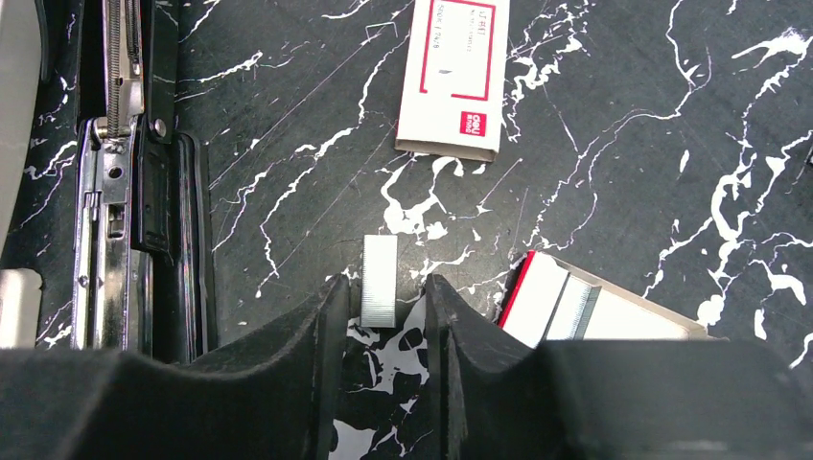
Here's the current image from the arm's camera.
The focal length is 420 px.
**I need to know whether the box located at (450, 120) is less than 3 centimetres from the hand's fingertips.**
Nope.

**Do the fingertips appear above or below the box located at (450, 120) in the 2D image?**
Below.

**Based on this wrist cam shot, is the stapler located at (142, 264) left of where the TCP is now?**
Yep.

